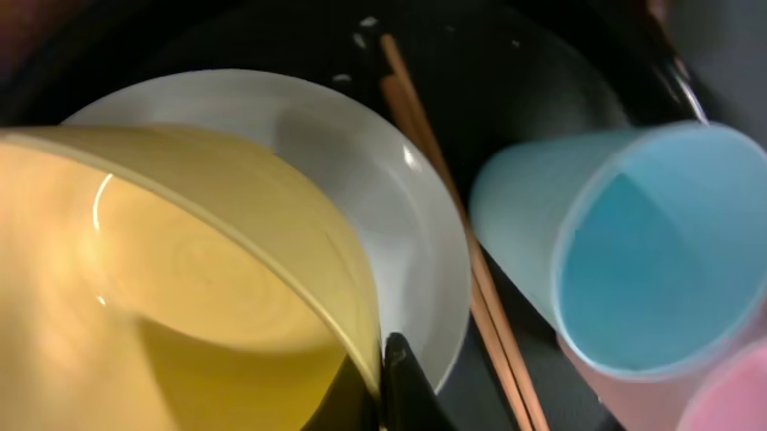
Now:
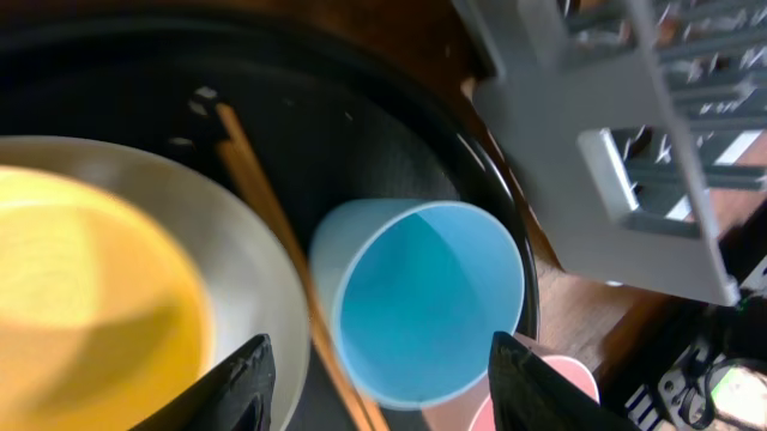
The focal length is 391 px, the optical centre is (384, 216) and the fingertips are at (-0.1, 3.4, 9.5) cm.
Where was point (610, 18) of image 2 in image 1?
out of view
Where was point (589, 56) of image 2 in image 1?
out of view
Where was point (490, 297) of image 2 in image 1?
[727, 256]
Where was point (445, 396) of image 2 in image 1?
[663, 367]
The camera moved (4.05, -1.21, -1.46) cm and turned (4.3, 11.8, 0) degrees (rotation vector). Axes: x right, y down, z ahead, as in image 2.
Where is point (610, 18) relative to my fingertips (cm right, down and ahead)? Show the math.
Same point in image 1: out of view, so can't triangulate
Depth ≈ 14.6 cm
Right of the camera ≈ 8.6 cm
Down from the camera ≈ -7.5 cm
From the fingertips = (right, down, depth) − fingertips = (8.6, -7.5, 14.6) − (-0.1, 3.4, 9.5) = (8.7, -10.9, 5.1) cm
Would closing now pinch that exact spot? no
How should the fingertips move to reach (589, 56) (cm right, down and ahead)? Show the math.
Same point in image 1: out of view, so can't triangulate
Depth ≈ 15.7 cm
Right of the camera = (x − centre x) × depth ÷ focal length = (589 − 384) × 15.7 ÷ 391 = 8.2 cm
Down from the camera = (y − centre y) × depth ÷ focal length = (56 − 216) × 15.7 ÷ 391 = -6.4 cm
From the fingertips = (right, down, depth) − fingertips = (8.2, -6.4, 15.7) − (-0.1, 3.4, 9.5) = (8.3, -9.8, 6.2) cm
Would closing now pinch that exact spot? no
